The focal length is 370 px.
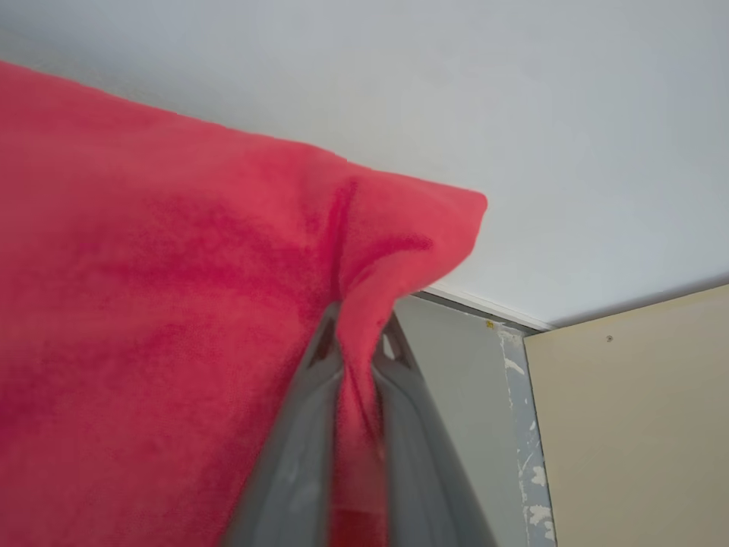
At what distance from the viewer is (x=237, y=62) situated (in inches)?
13.72

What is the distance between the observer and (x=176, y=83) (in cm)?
36.3

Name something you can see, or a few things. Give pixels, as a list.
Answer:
- beige panel (706, 425)
- garment (113, 304)

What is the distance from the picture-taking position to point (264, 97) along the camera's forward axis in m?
0.374

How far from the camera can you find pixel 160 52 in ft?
1.104

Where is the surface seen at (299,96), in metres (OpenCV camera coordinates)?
(-0.062, -0.168, 0.369)

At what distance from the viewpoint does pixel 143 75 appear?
35.1cm

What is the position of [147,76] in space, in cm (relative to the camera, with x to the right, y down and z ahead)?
(-19.8, -18.0, 35.3)

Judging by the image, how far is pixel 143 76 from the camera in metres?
0.353

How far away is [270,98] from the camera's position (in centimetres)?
37.4

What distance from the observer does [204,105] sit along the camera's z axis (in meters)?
0.382
